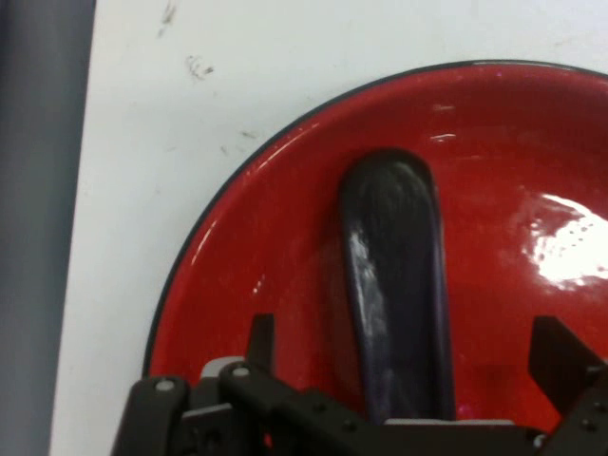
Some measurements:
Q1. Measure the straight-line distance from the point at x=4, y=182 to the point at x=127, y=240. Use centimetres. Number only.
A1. 8.0

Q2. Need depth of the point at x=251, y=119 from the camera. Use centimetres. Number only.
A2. 26.7

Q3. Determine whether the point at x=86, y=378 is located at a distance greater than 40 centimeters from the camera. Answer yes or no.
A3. No

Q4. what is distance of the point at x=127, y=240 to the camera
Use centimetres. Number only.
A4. 26.1

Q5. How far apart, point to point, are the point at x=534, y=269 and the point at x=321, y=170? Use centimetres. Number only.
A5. 9.2

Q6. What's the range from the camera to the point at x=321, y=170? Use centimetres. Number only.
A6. 22.8

